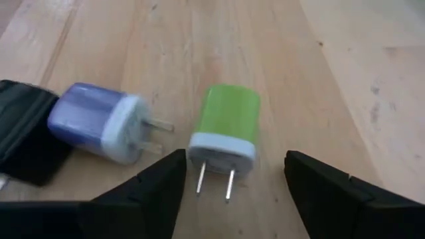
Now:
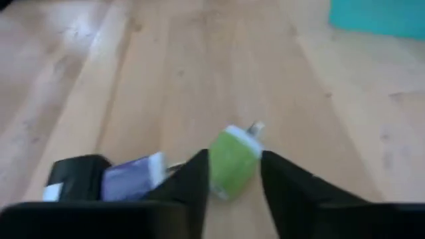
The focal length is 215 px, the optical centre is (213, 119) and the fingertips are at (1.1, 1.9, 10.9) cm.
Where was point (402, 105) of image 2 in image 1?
[395, 59]
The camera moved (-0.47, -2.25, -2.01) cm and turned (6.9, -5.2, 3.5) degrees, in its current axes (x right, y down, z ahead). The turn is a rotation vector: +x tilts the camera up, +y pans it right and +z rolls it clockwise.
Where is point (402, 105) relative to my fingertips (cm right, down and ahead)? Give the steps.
Match in image 1: (395, 59)
Lens distortion: small
Corrected for the turn = (395, 59) rotated by (-6.9, 5.2, -3.5) degrees = (421, 70)
Parallax in y = 70 - 105 = -35 px
Pixels from centre = 70 - 119 = -49 px
Depth = (focal length · move down - pixels from centre · move ahead) / parallax = (215 · (-2.25) - (-49) · (-2.01)) / (-35) = (-483.75 - 98.49) / (-35) = -582.24 / (-35) = 16.6 cm
Right of the camera ≈ 14.8 cm
Down from the camera ≈ -1.1 cm
Offset = (right, down, depth) - fingertips = (14.8, -1.1, 16.6) - (1.1, 1.9, 10.9) = (13.7, -3.0, 5.7) cm
Is that point where the fingertips would close? no
